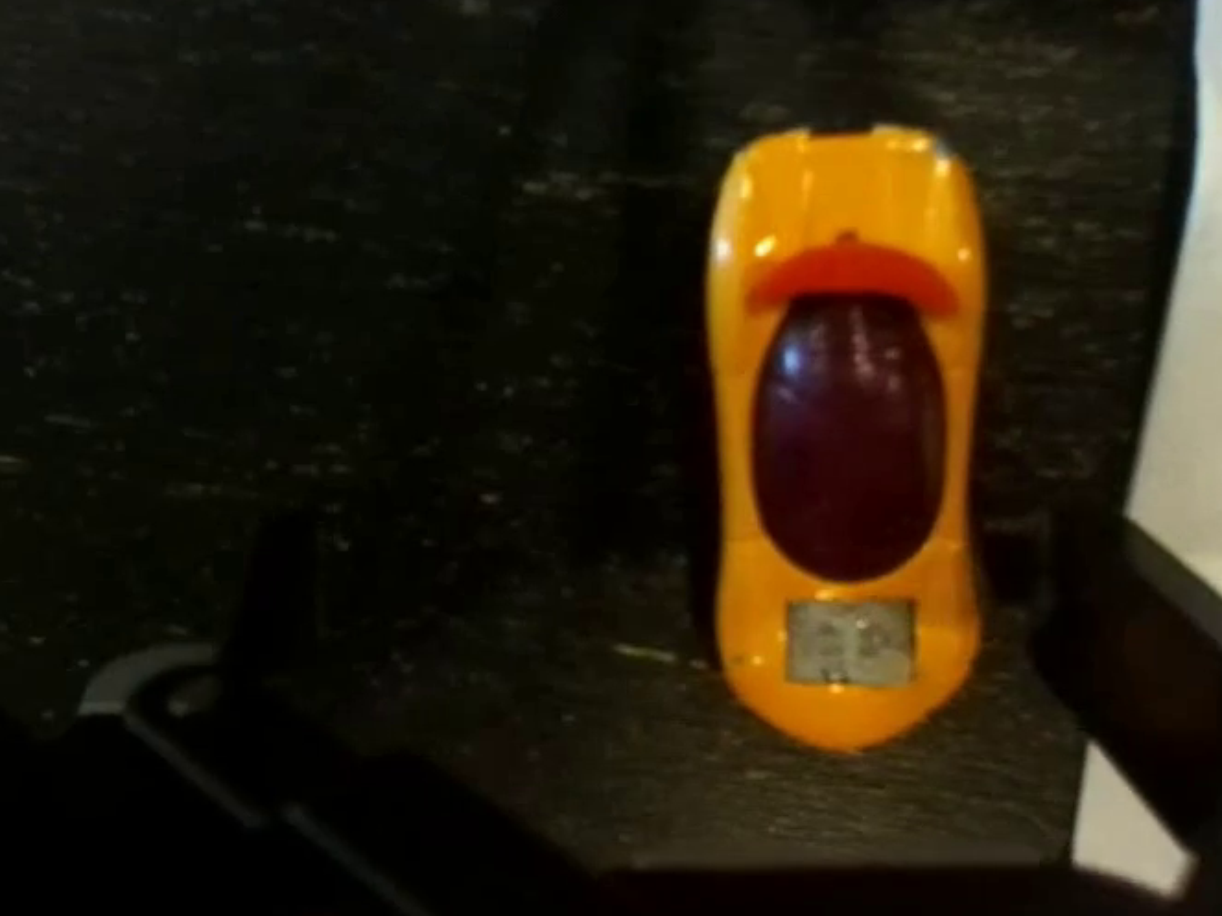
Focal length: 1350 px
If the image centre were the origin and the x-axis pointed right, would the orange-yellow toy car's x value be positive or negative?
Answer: positive
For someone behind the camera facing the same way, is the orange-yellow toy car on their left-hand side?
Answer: no
